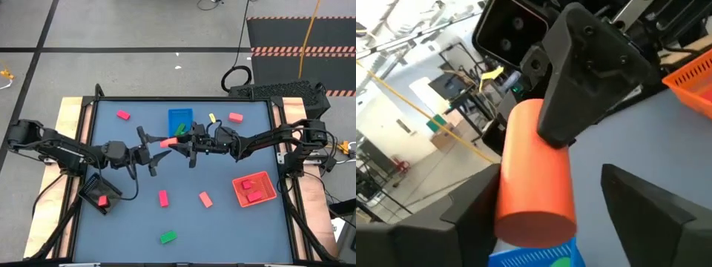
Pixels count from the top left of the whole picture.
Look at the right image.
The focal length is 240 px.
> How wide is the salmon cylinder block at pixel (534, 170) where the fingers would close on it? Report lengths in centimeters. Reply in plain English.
The span of the salmon cylinder block at pixel (534, 170) from edge to edge is 2.8 centimeters.
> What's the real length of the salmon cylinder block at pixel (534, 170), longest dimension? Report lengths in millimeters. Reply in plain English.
At full length, the salmon cylinder block at pixel (534, 170) measures close to 69 millimeters.
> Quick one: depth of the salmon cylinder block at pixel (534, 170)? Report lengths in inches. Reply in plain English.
Measured from the camera, the salmon cylinder block at pixel (534, 170) is 3.6 inches away.
